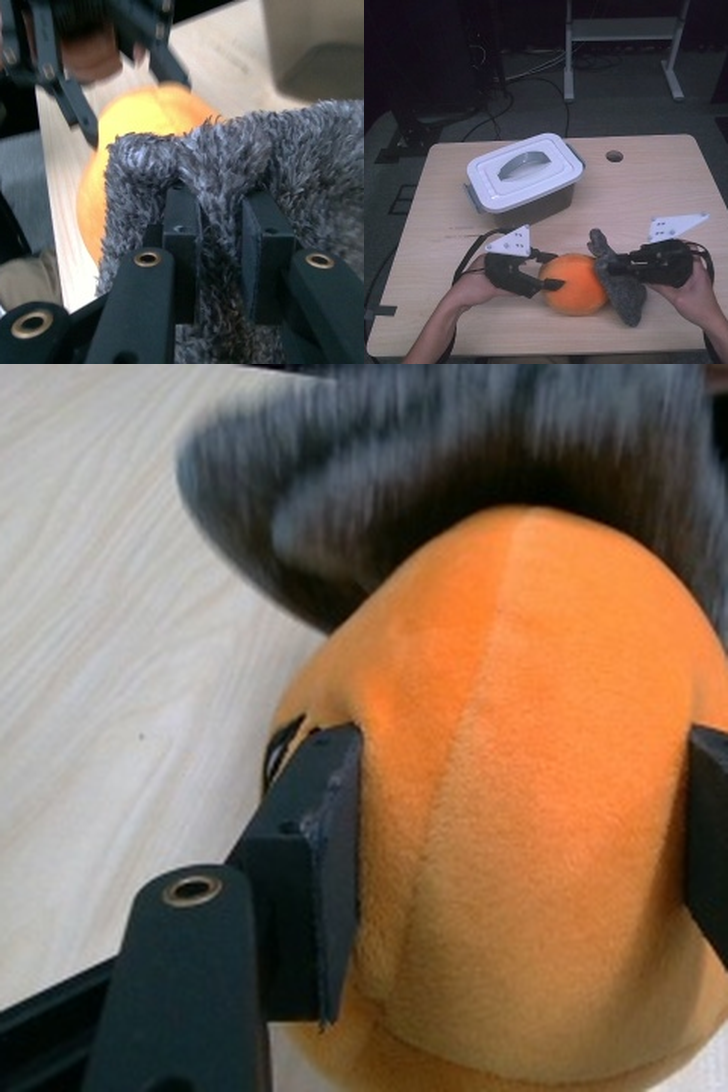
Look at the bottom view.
How far is the spot at pixel (4, 951) from where the picture was taken? [centimeters] Number only. -> 20.8
If I'm looking through this camera, how far away is the orange plush toy near (522, 741)? [centimeters] Number only. -> 8.3
Is the spot at pixel (85, 987) at less than 3cm from the camera? -> no
Is the spot at pixel (123, 675) further away from the camera than the spot at pixel (620, 632)? -> yes
